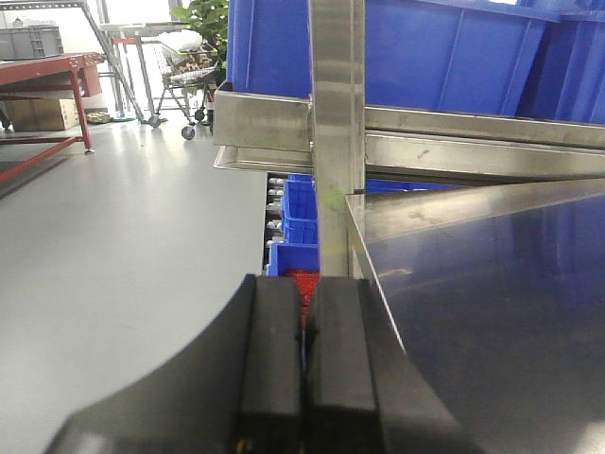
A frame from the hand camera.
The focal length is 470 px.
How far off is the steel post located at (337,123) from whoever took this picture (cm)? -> Somewhere near 54.3 centimeters.
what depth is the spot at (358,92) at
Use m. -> About 0.531 meters.
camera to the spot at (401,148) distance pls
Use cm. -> Close to 59.6 centimeters.
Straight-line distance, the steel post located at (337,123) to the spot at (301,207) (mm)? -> That's roughly 788 millimeters.
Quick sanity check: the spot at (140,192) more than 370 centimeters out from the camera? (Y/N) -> N
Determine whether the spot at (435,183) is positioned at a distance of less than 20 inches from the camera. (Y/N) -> N
